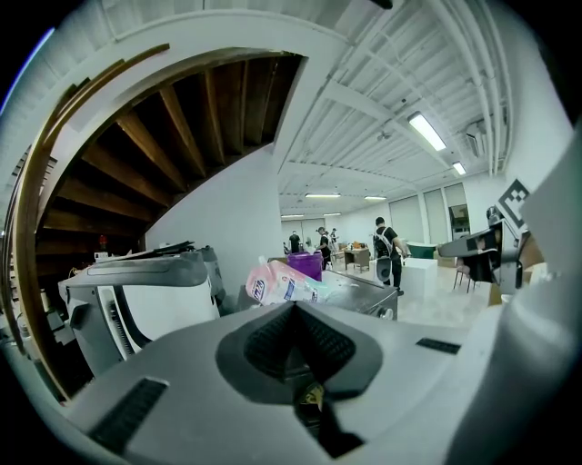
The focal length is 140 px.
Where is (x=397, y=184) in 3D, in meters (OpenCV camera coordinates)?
(3.395, -1.572, 3.627)

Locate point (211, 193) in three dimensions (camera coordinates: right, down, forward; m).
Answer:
(-0.963, -0.476, 1.469)

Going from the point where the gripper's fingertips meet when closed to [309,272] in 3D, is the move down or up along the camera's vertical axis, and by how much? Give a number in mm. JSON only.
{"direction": "down", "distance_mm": 117}

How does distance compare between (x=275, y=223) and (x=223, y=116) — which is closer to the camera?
(x=223, y=116)

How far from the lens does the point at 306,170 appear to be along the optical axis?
9.037 ft

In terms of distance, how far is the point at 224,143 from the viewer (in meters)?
1.276

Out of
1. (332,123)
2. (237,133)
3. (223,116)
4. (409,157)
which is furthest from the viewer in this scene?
(409,157)

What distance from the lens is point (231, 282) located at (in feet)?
5.097

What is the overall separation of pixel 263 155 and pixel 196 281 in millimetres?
1814

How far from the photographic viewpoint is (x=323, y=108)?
4.262 feet

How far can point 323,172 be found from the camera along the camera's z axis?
2.868 meters

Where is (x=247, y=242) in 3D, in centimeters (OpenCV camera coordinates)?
(-54.7, 11.6, 164.8)

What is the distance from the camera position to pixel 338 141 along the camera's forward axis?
1957mm

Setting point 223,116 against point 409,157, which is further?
point 409,157

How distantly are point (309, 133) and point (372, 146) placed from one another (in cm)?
125.1

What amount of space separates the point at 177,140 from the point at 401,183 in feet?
17.575

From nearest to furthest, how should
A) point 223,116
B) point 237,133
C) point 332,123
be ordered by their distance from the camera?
point 223,116 → point 237,133 → point 332,123

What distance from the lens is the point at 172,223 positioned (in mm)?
1289

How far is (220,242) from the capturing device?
1512mm

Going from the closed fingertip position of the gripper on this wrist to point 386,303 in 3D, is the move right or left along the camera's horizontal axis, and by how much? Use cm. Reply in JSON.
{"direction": "right", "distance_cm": 32.5}

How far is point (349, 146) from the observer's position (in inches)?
82.47

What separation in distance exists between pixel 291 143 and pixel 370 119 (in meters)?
1.185

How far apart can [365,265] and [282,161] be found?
3.834 meters

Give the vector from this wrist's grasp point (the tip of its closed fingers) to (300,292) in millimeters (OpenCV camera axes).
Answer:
(17, 122, 274)

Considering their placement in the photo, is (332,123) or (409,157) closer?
(332,123)

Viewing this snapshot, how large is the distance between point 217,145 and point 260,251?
50.76 inches

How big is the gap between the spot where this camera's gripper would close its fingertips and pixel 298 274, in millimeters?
323
